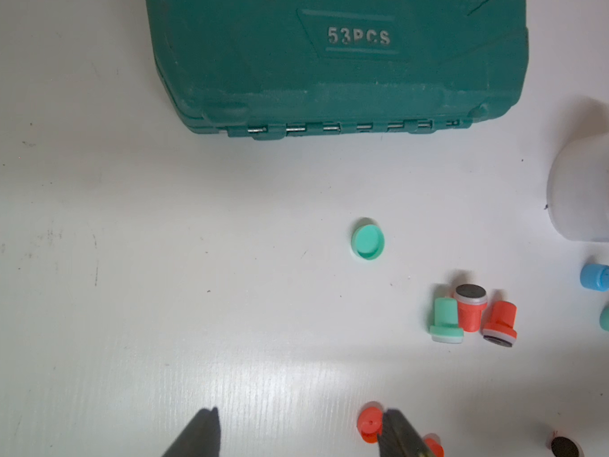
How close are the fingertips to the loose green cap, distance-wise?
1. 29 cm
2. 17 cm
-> 2
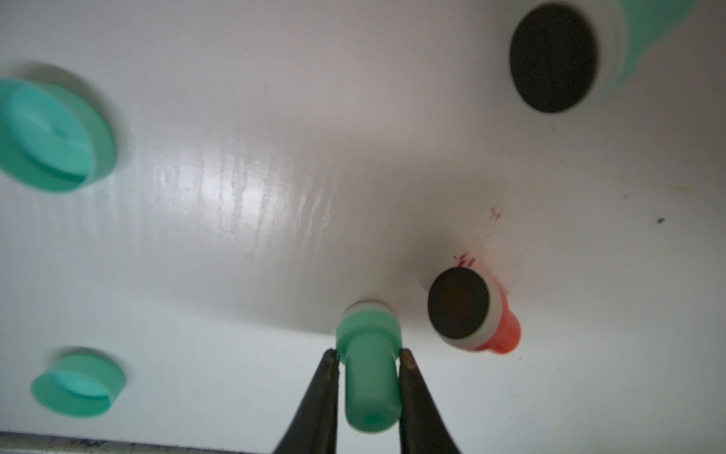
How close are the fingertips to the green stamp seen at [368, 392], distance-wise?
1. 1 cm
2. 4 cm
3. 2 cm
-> 3
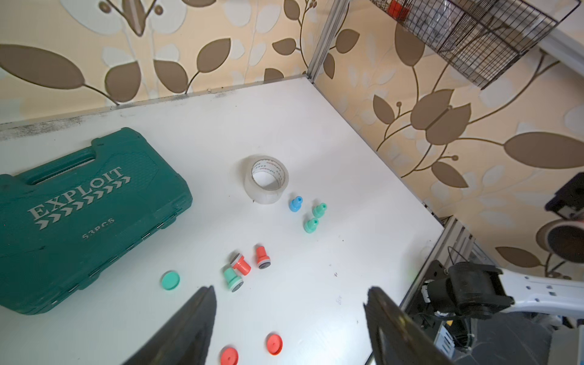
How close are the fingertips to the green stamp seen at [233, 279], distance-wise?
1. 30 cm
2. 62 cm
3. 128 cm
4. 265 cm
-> 1
